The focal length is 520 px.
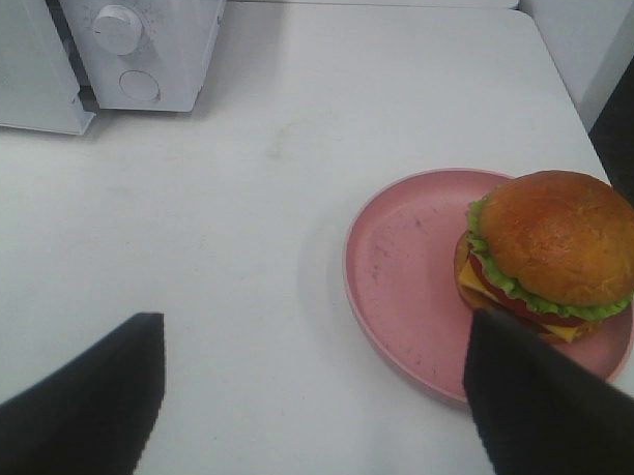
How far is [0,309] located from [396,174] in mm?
341

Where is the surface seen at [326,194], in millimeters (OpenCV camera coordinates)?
(9, -39, 465)

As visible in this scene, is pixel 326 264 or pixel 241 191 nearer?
pixel 326 264

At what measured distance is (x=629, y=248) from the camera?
0.301 m

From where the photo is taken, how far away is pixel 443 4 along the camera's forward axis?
2.208ft

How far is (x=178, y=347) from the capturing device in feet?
1.226

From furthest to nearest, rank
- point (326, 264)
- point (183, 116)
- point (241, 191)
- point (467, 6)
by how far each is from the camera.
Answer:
point (467, 6) → point (183, 116) → point (241, 191) → point (326, 264)

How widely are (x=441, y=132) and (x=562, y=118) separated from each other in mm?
131

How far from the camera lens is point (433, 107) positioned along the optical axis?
0.544 metres

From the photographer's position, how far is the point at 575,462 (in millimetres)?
79

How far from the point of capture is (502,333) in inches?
4.12

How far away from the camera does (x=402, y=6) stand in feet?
2.197

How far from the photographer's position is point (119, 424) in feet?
0.314

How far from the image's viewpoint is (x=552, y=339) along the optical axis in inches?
13.86

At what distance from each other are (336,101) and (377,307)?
255 millimetres

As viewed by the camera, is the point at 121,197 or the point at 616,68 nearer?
the point at 121,197

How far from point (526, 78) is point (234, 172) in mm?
349

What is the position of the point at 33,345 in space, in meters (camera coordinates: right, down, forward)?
(-0.201, 0.076, 0.374)

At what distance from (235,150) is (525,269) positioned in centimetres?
29.3

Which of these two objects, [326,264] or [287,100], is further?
[287,100]

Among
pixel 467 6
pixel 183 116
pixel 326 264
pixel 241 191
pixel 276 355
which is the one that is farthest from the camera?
pixel 467 6

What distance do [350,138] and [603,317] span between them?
0.920ft

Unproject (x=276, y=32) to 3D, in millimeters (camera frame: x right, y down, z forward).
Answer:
(-50, -251, 626)
